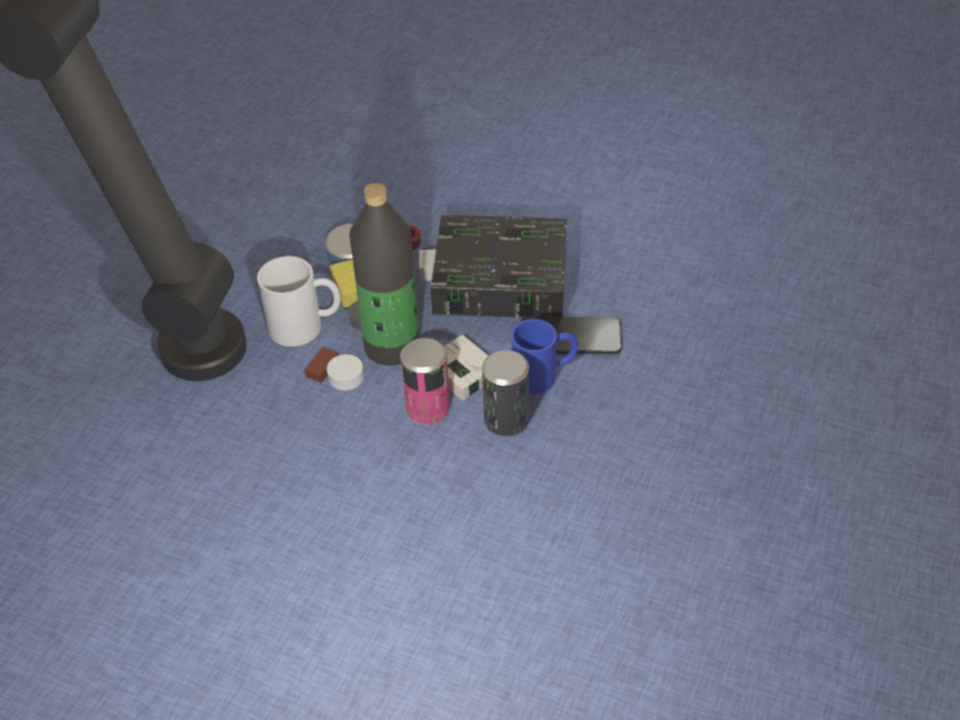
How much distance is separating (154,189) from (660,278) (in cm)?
81.7

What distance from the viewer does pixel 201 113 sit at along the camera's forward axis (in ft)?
8.04

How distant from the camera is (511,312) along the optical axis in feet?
6.73

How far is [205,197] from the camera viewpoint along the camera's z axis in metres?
2.28

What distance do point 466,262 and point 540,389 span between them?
0.846ft

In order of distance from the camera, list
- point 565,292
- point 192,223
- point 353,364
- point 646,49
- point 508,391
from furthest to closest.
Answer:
1. point 646,49
2. point 192,223
3. point 565,292
4. point 353,364
5. point 508,391

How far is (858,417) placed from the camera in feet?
6.24

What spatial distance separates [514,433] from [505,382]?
111 millimetres

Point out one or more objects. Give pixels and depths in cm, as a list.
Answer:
- cylinder [345, 372]: 195.8 cm

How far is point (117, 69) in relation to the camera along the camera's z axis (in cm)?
255.8

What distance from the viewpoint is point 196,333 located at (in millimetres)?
1910

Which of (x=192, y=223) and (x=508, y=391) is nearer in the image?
(x=508, y=391)

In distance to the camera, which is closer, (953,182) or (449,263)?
(449,263)

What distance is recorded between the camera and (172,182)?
2.31 metres

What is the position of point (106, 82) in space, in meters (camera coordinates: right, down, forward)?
(-0.485, -0.360, 1.683)

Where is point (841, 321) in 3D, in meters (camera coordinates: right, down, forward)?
(0.567, -0.060, 2.035)

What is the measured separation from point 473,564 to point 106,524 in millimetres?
516

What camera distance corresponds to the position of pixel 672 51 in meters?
2.55
